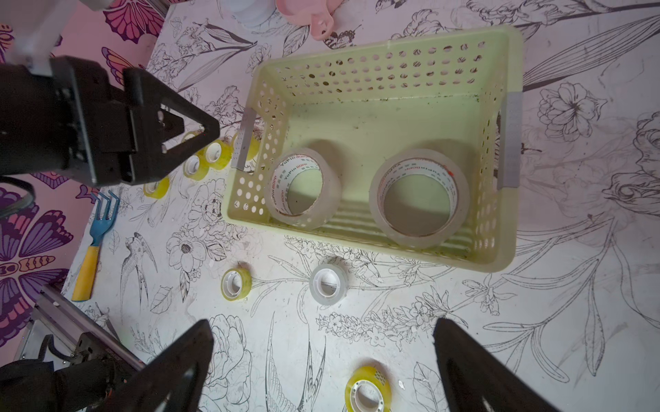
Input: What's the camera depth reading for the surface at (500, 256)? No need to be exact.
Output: 18 cm
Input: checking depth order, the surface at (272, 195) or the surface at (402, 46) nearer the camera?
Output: The surface at (402, 46)
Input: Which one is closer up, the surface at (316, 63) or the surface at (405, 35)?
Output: The surface at (316, 63)
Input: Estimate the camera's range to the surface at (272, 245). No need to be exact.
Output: 35 cm
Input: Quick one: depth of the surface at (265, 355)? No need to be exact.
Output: 32 cm
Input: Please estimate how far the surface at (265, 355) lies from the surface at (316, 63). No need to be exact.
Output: 37 cm
